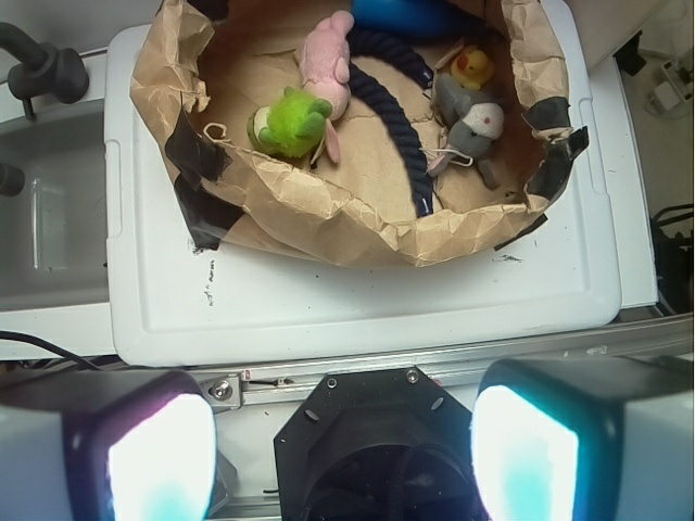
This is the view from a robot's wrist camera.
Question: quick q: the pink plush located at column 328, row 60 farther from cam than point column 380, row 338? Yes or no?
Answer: No

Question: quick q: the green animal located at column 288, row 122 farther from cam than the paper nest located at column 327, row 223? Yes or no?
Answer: Yes

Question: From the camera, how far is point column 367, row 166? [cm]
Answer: 29.2

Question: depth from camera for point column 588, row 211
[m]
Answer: 0.304

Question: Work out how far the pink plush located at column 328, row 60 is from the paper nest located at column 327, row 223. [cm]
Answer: 14.3

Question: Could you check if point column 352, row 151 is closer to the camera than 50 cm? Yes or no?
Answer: Yes

